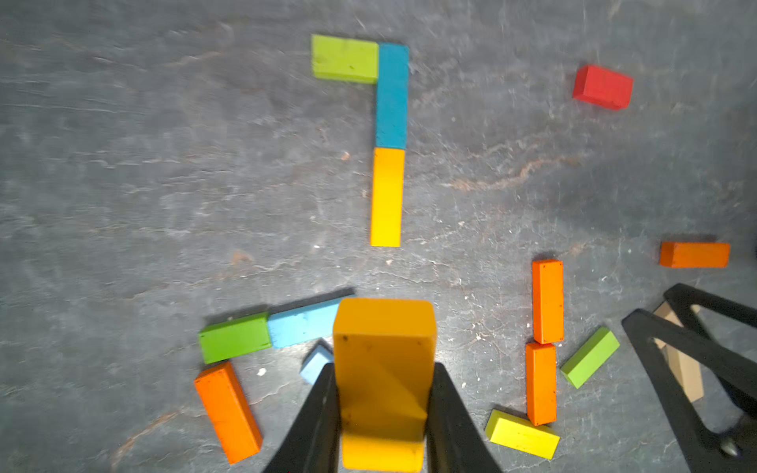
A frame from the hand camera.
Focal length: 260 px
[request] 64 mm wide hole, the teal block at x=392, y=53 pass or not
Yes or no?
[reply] yes
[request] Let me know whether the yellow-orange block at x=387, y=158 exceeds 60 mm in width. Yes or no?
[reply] no
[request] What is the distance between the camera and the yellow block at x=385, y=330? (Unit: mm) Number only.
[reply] 74
